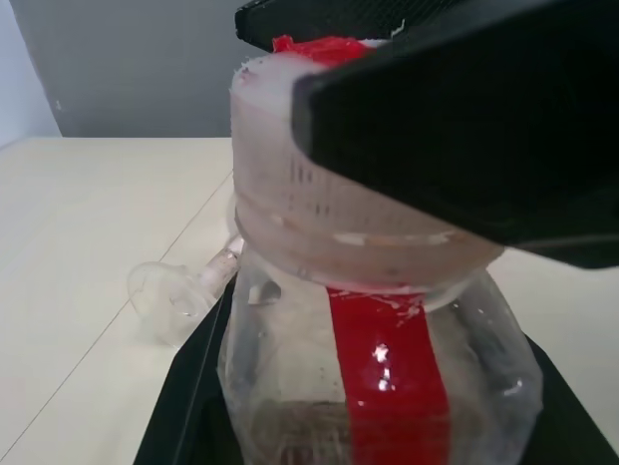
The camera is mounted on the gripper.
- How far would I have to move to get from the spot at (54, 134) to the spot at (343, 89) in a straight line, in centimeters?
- 82.4 centimetres
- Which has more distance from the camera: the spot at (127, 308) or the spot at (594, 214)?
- the spot at (127, 308)
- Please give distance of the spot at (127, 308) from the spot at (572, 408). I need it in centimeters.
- 27.5 centimetres
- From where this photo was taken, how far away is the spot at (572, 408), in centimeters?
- 6.2 centimetres
